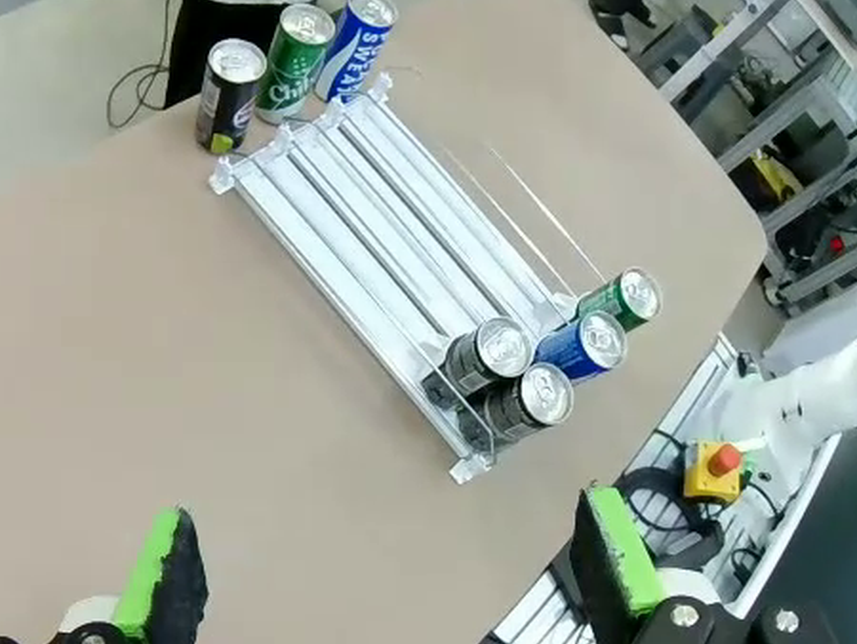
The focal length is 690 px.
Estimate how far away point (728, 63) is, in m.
2.290
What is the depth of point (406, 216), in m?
0.713
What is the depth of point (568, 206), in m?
0.804
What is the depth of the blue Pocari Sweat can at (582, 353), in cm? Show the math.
Real size ≈ 5.1 cm
Edge pixels: (569, 323), (593, 377)
Size in pixels = √((593 - 569)² + (377 - 323)²) = 59 px
Depth = focal length · real size / size in pixels = 690 · 5.1 / 59 = 59.6 cm
